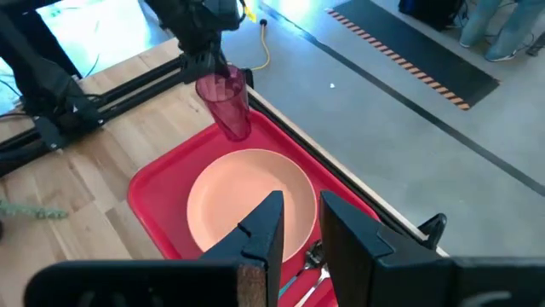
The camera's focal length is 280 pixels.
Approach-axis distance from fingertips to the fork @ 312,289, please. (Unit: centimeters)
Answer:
28.1 centimeters
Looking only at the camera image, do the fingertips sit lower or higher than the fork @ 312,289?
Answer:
higher
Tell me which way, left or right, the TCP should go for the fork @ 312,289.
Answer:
right
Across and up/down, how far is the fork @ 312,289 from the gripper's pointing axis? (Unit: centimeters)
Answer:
right 5.2 centimeters, then down 34.4 centimeters
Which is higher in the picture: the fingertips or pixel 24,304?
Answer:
the fingertips
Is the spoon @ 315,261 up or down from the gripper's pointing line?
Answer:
down
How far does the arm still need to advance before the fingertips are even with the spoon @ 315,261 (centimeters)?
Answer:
31.3 centimeters
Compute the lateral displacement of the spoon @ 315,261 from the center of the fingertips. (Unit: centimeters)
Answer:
right 5.8 centimeters
